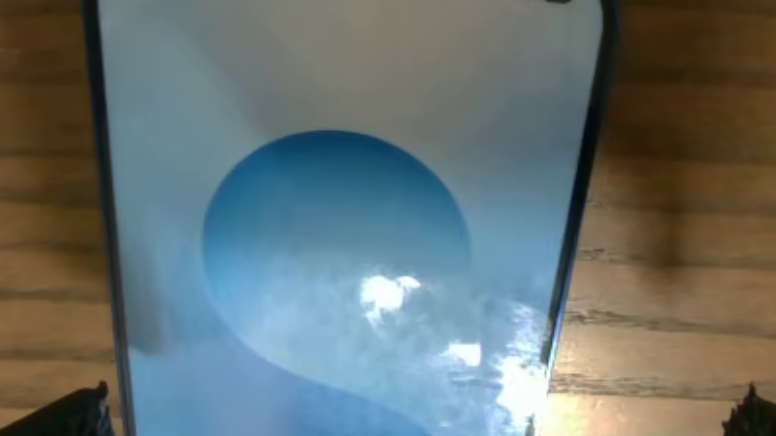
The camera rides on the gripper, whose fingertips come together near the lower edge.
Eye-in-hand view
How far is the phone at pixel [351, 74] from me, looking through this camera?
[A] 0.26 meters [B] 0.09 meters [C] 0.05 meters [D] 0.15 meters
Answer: B
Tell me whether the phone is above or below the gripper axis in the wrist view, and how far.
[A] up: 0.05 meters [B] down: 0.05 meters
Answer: A
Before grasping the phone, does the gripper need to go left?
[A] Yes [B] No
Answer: A
